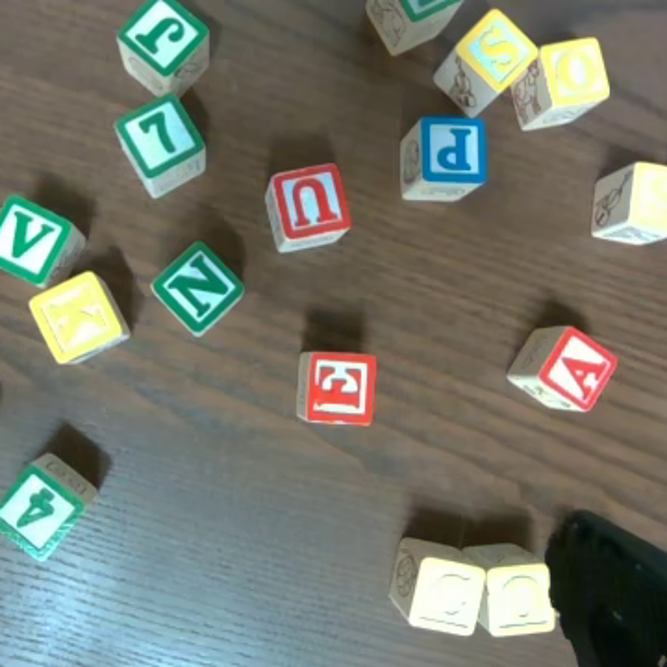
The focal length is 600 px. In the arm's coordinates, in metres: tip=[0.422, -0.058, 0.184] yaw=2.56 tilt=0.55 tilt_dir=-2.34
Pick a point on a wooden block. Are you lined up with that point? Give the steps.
Wooden block: at (162, 139)
Going straight down, the gripper lands at: (211, 437)
Offset right in the image: about -0.024 m
Offset up in the image: about 0.129 m
Image right, in the arm's axes = (cos(yaw), sin(yaw)) = (cos(2.56), sin(2.56)) = (-0.836, 0.549)
Image up, in the arm's axes = (-sin(yaw), cos(yaw)) = (-0.549, -0.836)
Move = offset right * image right + offset up * image up = -0.024 * (-0.836, 0.549) + 0.129 * (-0.549, -0.836) = (-0.051, -0.121) m
New position = tip + move = (0.422, -0.058) + (-0.051, -0.121) = (0.371, -0.179) m
Distance to move = sqrt((-0.051)^2 + (-0.121)^2) = 0.131 m
Lined up (within 0.02 m)? 0.131 >= 0.02, so no
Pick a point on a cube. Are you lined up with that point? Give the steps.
Cube: at (50, 497)
Going straight down, the gripper lands at: (211, 437)
Offset right in the image: about -0.067 m
Offset up in the image: about -0.022 m
Image right, in the arm's axes = (cos(yaw), sin(yaw)) = (cos(2.56), sin(2.56)) = (-0.836, 0.549)
Image up, in the arm's axes = (-sin(yaw), cos(yaw)) = (-0.549, -0.836)
Move = offset right * image right + offset up * image up = -0.067 * (-0.836, 0.549) + (-0.022) * (-0.549, -0.836) = (0.068, -0.018) m
New position = tip + move = (0.422, -0.058) + (0.068, -0.018) = (0.490, -0.076) m
Distance to move = sqrt(0.068^2 + (-0.018)^2) = 0.070 m
Lined up (within 0.02 m)? 0.070 >= 0.02, so no
